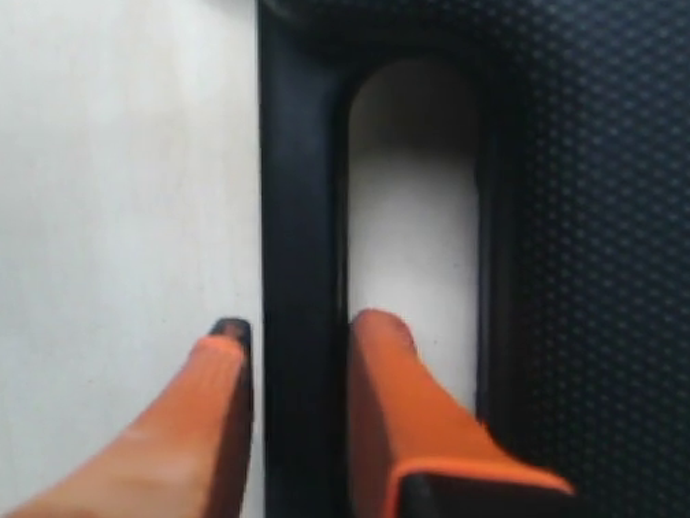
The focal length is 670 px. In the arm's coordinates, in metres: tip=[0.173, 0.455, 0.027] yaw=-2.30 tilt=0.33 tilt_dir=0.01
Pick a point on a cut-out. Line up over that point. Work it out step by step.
Cut-out: at (410, 187)
Where the gripper would land: (301, 365)
Offset right in the image ≈ 0.017 m
Offset up in the image ≈ 0.030 m
Image right, in the arm's axes = (cos(yaw), sin(yaw)) = (cos(-2.30), sin(-2.30)) = (-0.666, -0.746)
Image up, in the arm's axes = (-sin(yaw), cos(yaw)) = (0.746, -0.666)
Move = offset right × image right + offset up × image up = 0.017 × (-0.666, -0.746) + 0.030 × (0.746, -0.666) = (0.011, -0.033) m
Goal = tip + move = (0.173, 0.455) + (0.011, -0.033) = (0.184, 0.422) m
Distance to move = √(0.011² + (-0.033)²) = 0.035 m
Already lined up (within 0.02 m)? 0.035 ≥ 0.02, so no
